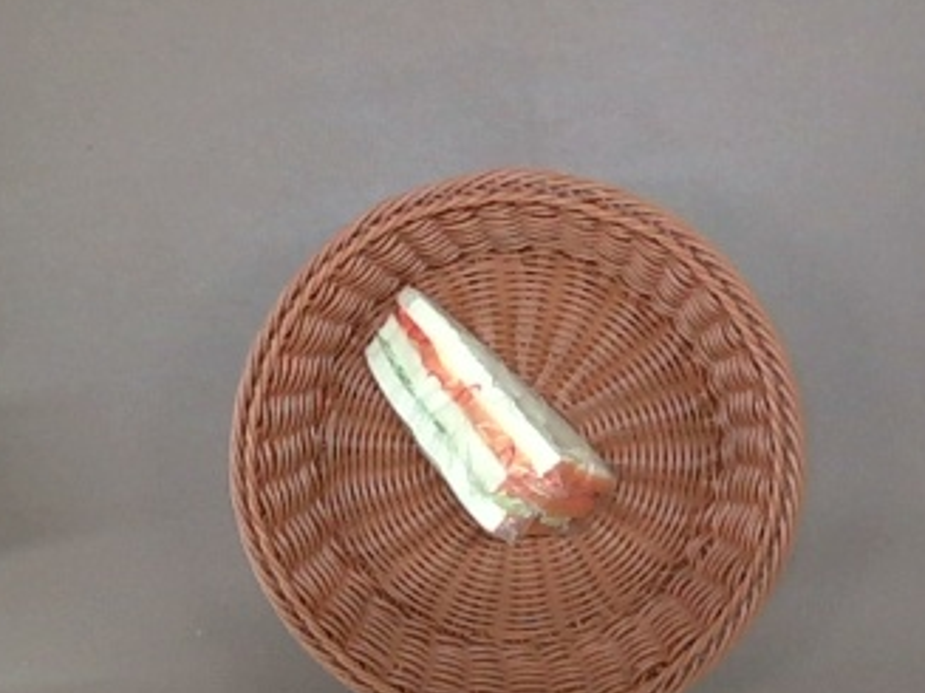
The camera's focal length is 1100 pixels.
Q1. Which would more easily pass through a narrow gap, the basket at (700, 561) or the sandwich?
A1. the sandwich

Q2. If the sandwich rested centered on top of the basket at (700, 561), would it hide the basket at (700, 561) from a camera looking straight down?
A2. no

